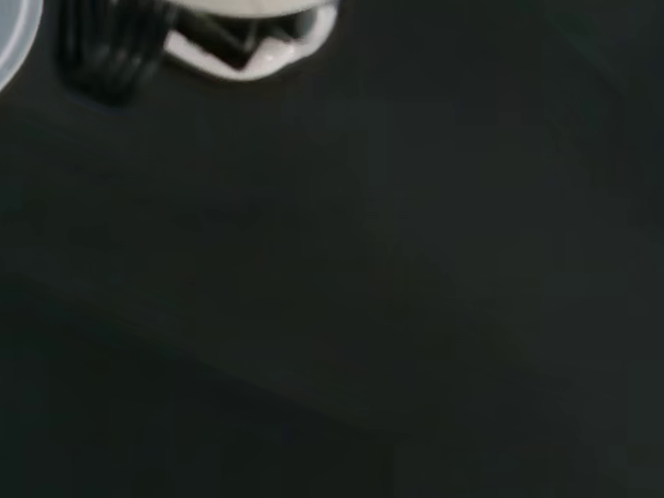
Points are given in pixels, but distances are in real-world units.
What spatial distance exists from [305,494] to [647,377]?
0.340 meters

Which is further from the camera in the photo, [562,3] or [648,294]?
[562,3]

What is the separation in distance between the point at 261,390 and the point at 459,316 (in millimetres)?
160

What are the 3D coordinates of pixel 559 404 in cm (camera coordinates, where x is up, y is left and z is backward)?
(-10.2, -14.9, -53.4)

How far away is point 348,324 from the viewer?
1.447 feet

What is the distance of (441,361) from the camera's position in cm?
47.8

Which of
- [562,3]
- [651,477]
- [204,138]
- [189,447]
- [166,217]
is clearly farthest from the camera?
[562,3]

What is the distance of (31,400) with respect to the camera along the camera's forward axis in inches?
12.73

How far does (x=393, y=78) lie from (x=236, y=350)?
241 millimetres

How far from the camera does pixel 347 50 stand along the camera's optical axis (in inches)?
20.76

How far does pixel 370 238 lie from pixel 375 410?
0.102 metres

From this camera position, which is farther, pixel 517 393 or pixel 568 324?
pixel 568 324

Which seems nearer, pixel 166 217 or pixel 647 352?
pixel 166 217

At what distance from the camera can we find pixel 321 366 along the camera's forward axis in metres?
0.419

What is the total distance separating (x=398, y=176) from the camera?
1.689 ft

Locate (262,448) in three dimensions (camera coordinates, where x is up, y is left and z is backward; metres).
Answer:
(-0.091, 0.032, -0.379)

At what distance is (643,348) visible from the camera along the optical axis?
62.7cm

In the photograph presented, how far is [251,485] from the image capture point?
36.9 cm

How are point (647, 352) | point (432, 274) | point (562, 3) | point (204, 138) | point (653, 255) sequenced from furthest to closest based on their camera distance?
point (562, 3) > point (653, 255) > point (647, 352) > point (432, 274) > point (204, 138)

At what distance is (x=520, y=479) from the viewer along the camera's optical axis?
48.2cm

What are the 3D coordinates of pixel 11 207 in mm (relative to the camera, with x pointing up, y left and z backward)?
(17, 131, -347)

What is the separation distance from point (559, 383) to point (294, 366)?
0.715 ft

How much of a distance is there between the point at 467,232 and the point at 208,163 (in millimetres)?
195
